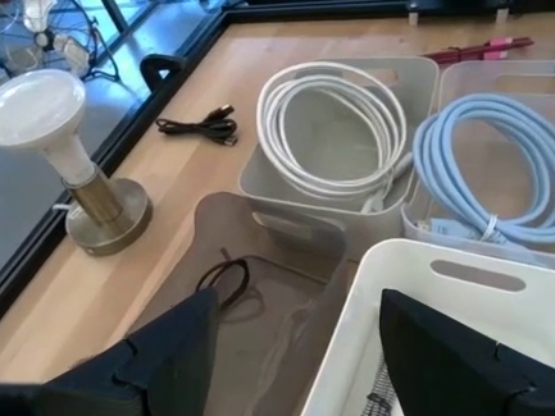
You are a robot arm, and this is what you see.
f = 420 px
end effector line-up move for the white bin at (546, 315) ... Right: 0.172 m / down: 0.082 m.
tool-frame up/down offset to the lamp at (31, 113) ... Up: 0.033 m.
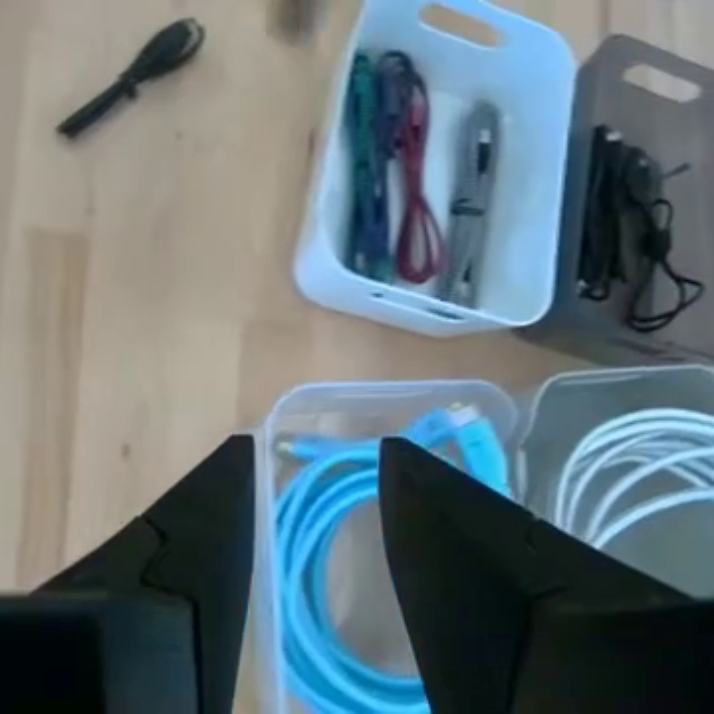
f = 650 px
end effector line-up move for the white bin at (514, 76) ... Right: 0.155 m / up: 0.079 m.
